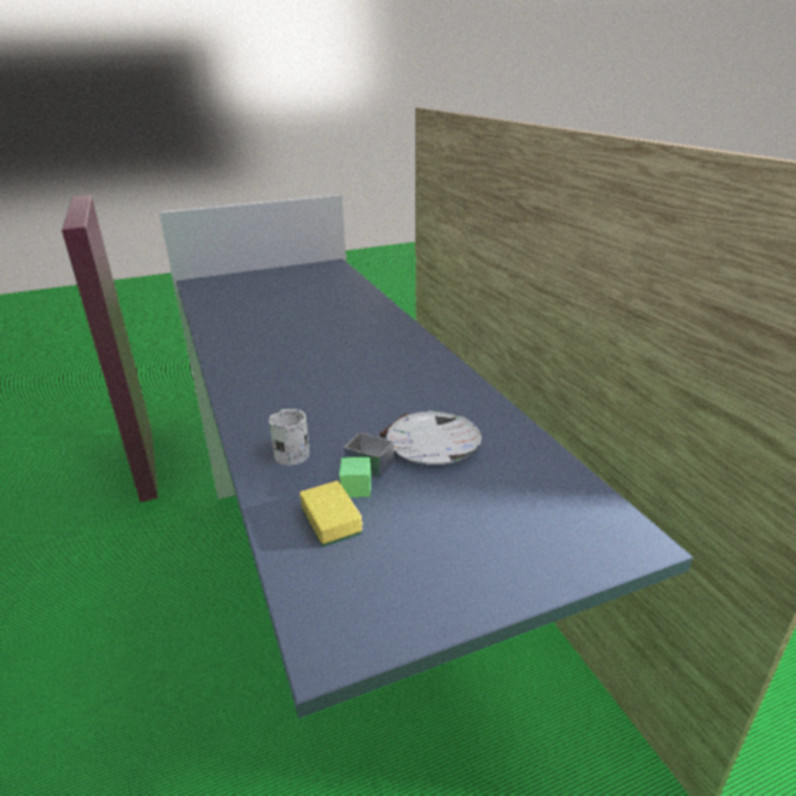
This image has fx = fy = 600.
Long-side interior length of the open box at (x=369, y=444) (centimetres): 6.6
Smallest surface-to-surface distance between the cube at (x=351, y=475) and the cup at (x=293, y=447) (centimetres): 9.5
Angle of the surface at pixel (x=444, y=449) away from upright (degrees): 90
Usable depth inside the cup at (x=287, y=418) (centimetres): 7.7
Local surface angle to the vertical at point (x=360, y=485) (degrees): 0
